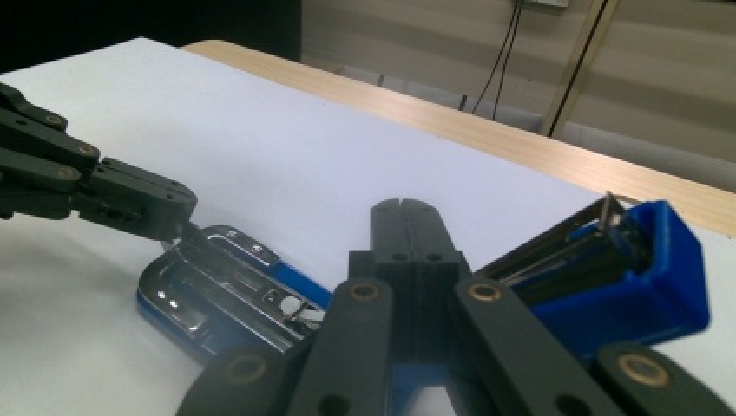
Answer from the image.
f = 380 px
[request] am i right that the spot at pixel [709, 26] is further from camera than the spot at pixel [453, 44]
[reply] no
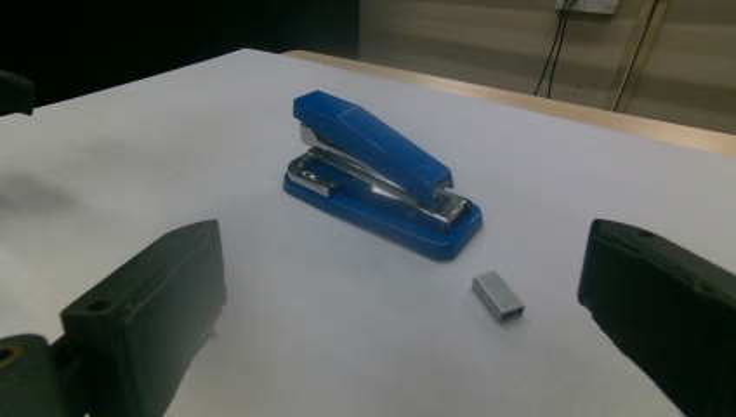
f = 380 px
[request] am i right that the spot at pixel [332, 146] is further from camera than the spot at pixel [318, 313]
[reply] yes
